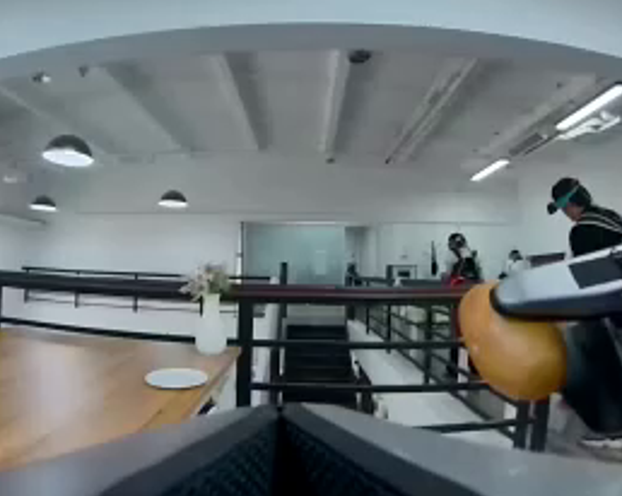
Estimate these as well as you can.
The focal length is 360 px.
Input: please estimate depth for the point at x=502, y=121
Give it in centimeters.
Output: 525.6 cm
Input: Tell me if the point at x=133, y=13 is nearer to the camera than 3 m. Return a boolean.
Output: true
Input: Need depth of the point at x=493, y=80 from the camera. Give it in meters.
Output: 4.213 m
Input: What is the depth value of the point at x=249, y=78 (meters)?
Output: 4.440 m
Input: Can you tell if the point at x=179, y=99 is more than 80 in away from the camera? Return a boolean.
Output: true
